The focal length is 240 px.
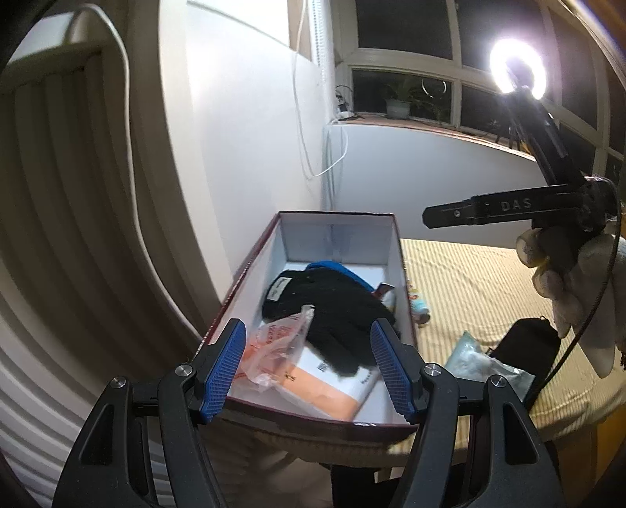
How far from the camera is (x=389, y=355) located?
8.6 cm

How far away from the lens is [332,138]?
2.330 ft

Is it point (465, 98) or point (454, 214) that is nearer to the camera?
point (454, 214)

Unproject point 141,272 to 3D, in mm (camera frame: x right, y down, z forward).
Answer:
(-191, 14, 226)

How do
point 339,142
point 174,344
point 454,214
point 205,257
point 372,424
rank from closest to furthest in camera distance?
point 372,424
point 454,214
point 205,257
point 174,344
point 339,142

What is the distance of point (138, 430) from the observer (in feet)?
0.16

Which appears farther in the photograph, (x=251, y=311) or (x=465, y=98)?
(x=465, y=98)

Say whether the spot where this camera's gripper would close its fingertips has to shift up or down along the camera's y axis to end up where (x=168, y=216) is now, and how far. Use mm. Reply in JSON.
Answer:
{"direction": "up", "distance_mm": 72}

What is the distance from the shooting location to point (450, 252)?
0.43 meters

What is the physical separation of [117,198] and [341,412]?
289 mm

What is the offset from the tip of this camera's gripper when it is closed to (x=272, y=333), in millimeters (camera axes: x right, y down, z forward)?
(-37, 38, 98)

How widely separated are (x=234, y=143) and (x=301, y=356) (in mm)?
240

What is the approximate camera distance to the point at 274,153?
35.2 centimetres

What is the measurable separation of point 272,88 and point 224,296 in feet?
1.02

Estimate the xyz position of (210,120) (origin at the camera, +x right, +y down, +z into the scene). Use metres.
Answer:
(-0.094, -0.132, 0.187)

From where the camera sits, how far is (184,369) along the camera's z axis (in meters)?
0.07

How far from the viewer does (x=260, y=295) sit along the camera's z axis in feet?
1.08

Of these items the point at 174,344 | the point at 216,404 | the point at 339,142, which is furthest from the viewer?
the point at 339,142

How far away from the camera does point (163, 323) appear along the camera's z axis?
270 millimetres

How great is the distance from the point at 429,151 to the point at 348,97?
2.695 ft

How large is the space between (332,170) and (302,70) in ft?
1.29

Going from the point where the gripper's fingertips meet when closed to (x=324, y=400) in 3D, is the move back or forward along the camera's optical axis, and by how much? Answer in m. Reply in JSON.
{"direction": "forward", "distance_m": 0.062}

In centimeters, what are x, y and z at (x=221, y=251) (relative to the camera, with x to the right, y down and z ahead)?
(-8.9, -0.9, 23.1)

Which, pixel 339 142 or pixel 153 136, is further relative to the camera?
pixel 339 142

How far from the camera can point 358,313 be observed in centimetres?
25.7

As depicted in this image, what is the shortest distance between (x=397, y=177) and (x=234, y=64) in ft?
2.18

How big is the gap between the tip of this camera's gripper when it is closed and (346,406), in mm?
119
